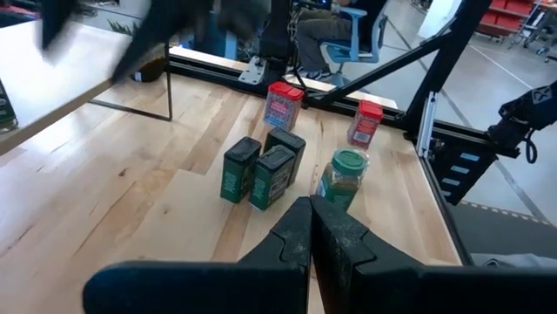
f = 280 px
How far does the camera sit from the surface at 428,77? The depth is 63.6 cm.
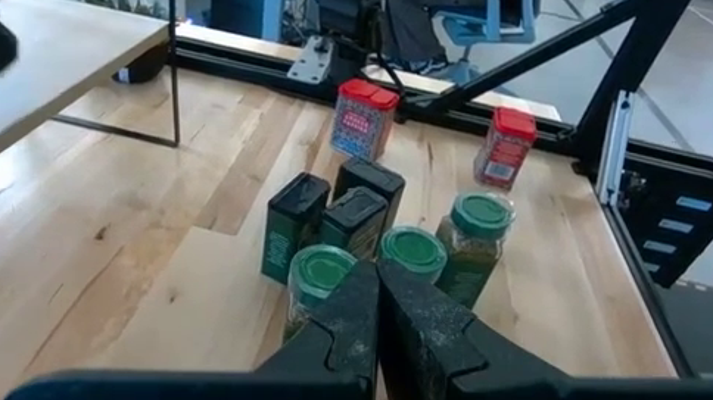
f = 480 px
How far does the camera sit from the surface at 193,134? The depth is 57.7 cm.
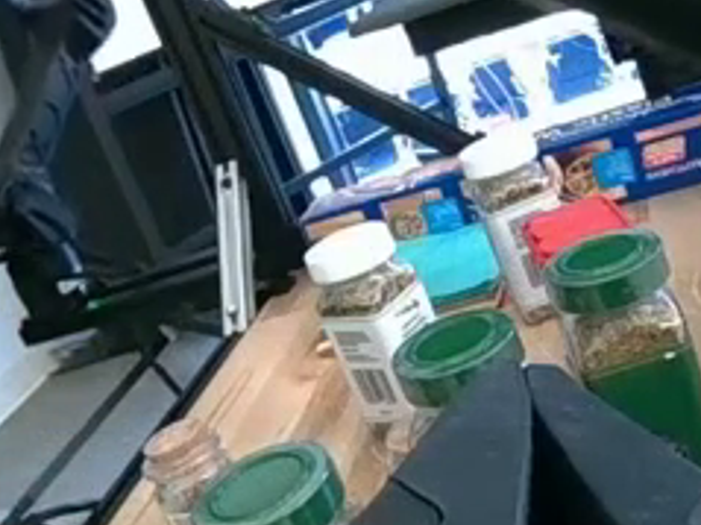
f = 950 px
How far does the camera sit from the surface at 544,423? The depth is 8.7 cm.
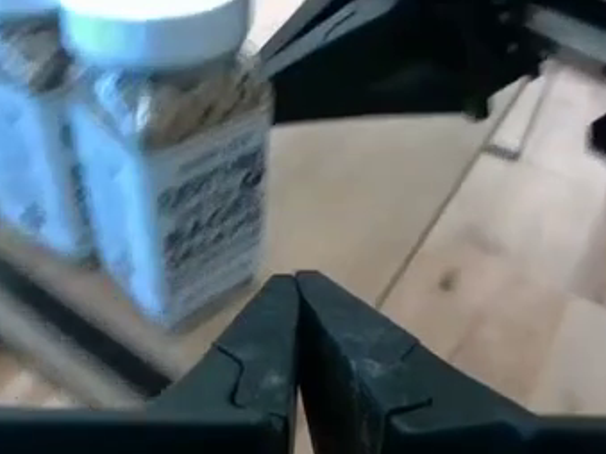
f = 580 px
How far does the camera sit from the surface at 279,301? The depth is 8.9 cm.
